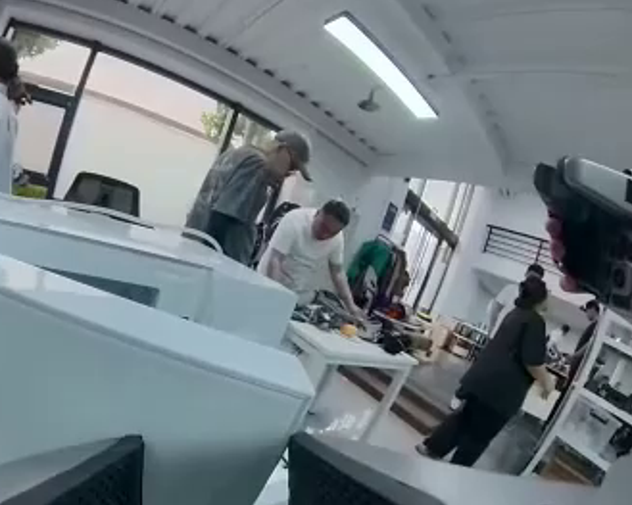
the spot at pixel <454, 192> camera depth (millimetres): 6753
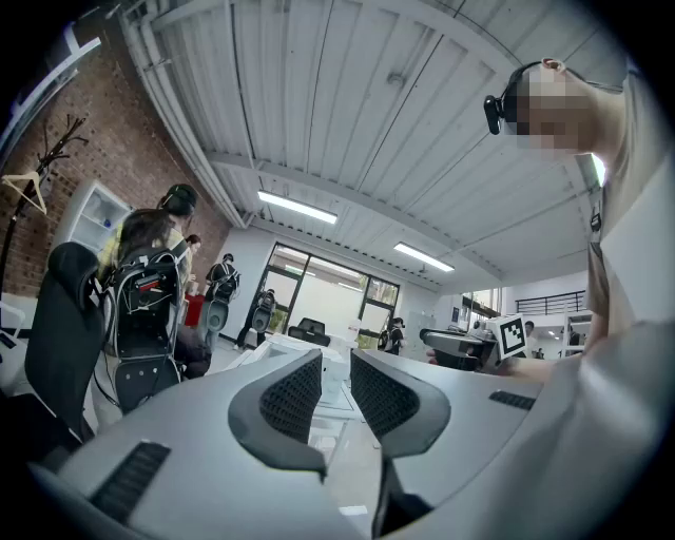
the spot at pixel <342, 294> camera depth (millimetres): 4130
